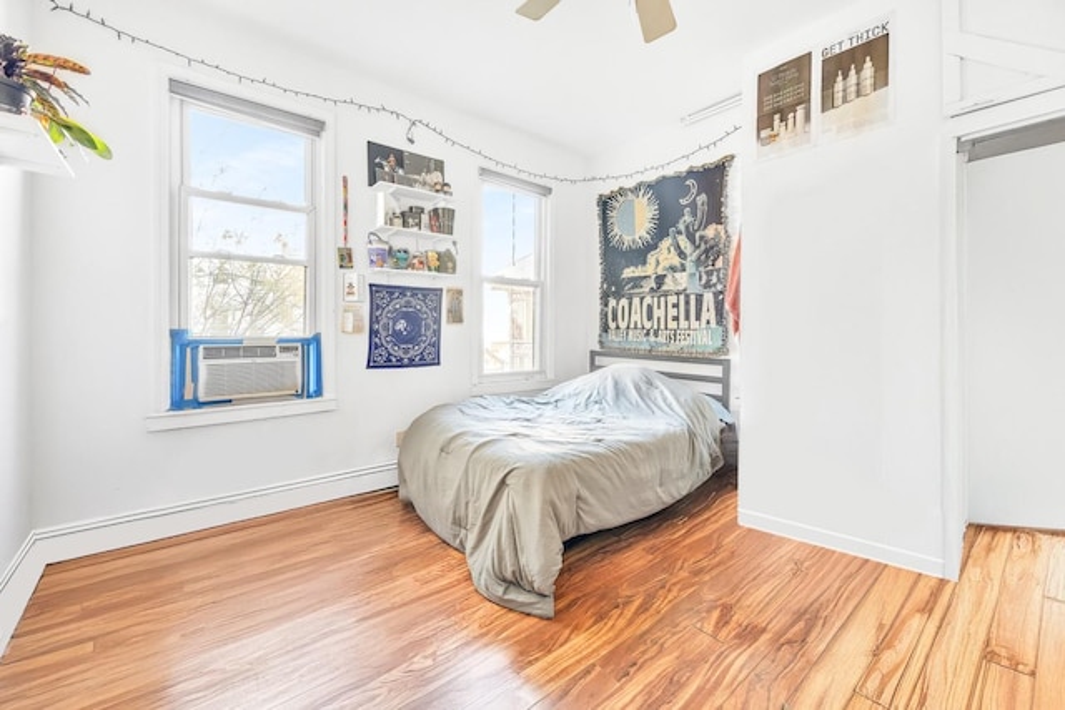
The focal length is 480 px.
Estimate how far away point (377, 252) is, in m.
3.158
